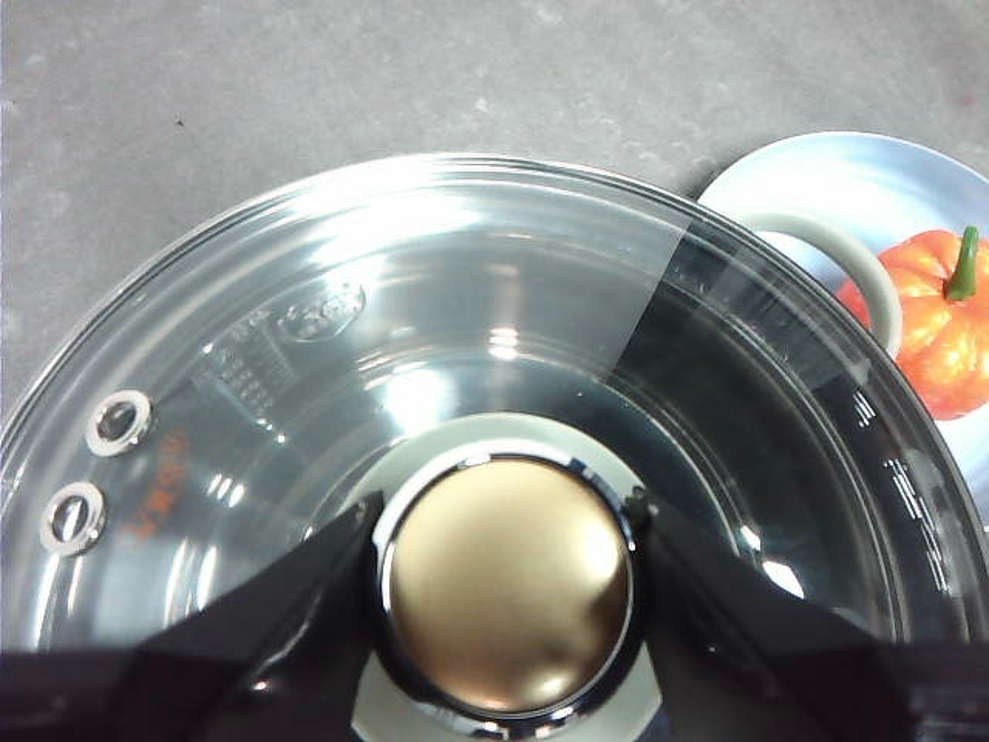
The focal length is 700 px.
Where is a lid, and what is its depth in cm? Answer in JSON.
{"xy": [376, 308], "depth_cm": 20.4}
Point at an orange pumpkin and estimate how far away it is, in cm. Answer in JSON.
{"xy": [938, 269], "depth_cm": 29.2}
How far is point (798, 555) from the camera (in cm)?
18.6
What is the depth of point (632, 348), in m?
0.21
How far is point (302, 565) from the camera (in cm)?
10.0
